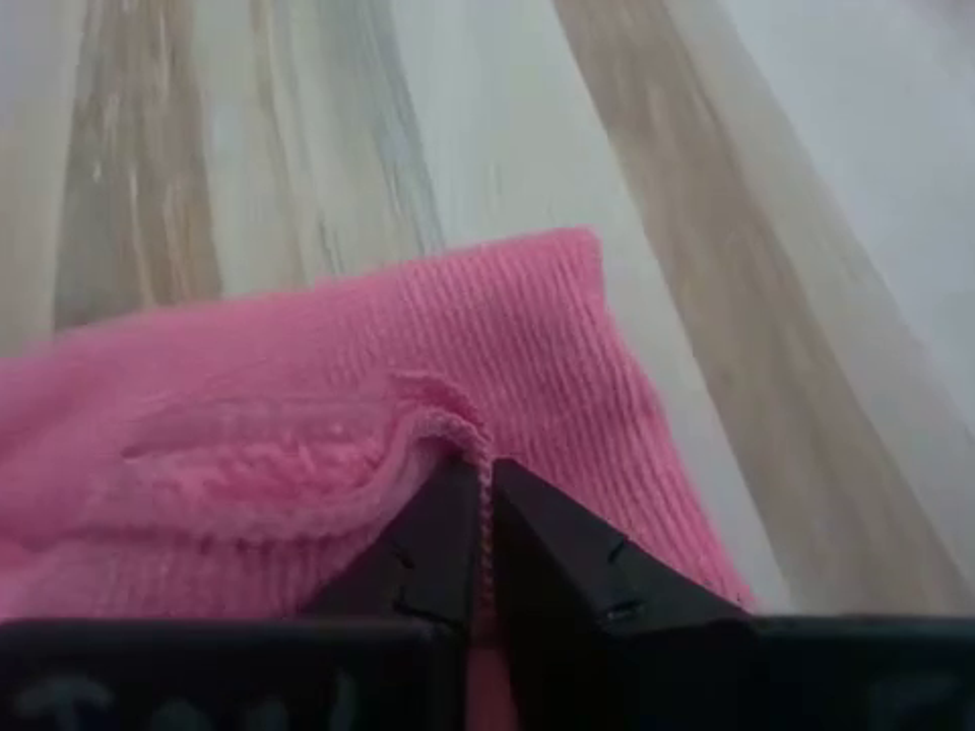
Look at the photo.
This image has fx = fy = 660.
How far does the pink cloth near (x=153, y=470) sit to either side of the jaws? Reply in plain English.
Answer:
For the pink cloth: 0.05 meters left.
